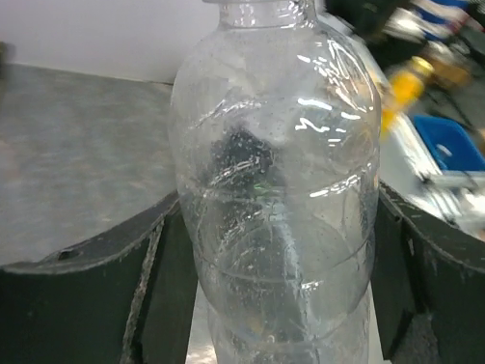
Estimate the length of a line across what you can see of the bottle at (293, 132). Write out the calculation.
Physical size ≈ 5.6 cm
Opposite edges: (171, 132), (379, 132)
Size in the image = 379 − 171 = 208 px
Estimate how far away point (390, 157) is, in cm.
89.2
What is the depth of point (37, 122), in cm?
58.4
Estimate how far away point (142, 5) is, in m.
0.682
